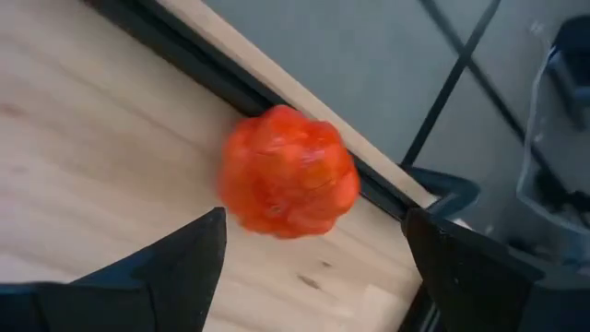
required lateral move for the orange vegetable - left
gripper advance to level with the orange vegetable - 5 cm
